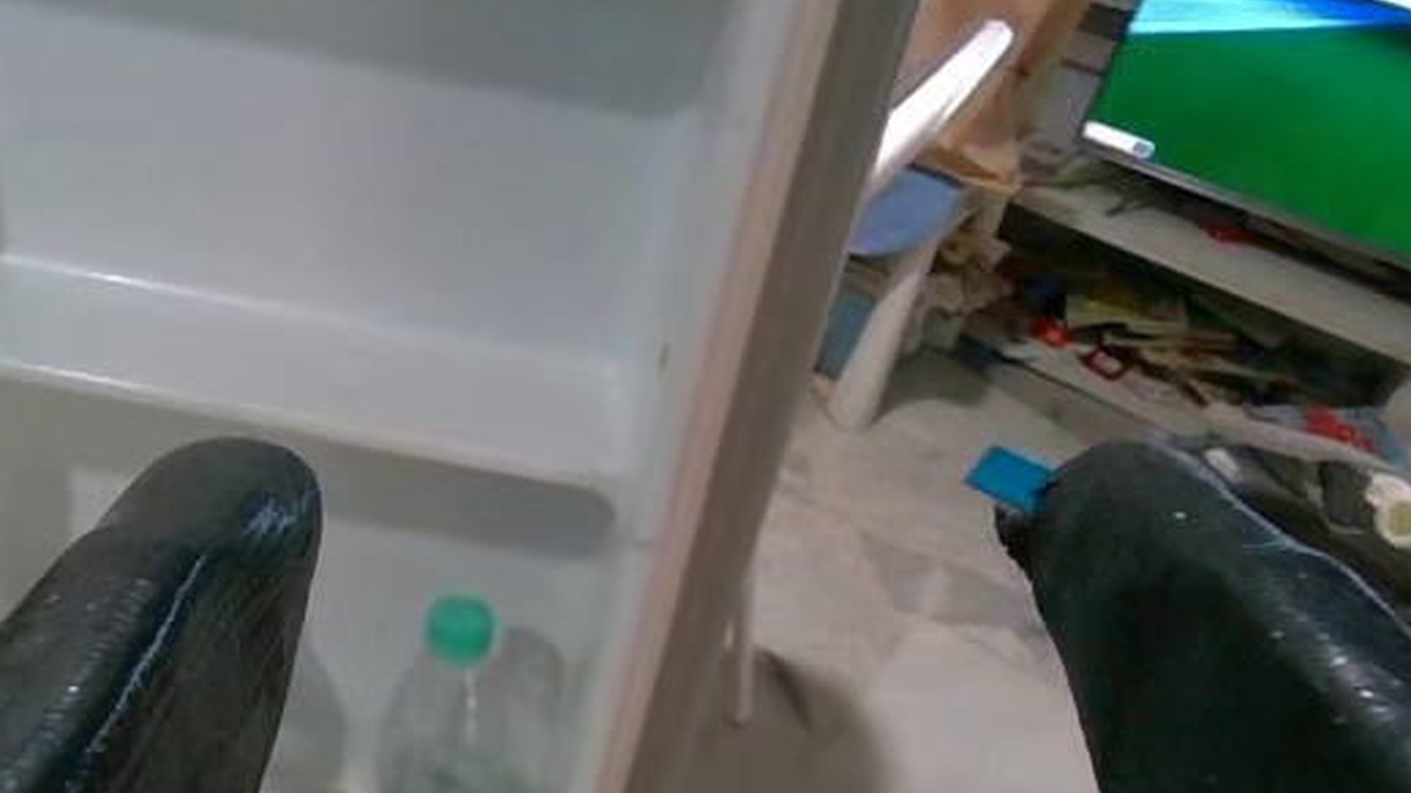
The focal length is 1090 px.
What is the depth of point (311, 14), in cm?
37.1
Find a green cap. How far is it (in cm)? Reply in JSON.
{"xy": [458, 625], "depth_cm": 47.5}
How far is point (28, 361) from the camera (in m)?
0.385
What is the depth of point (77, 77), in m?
0.395
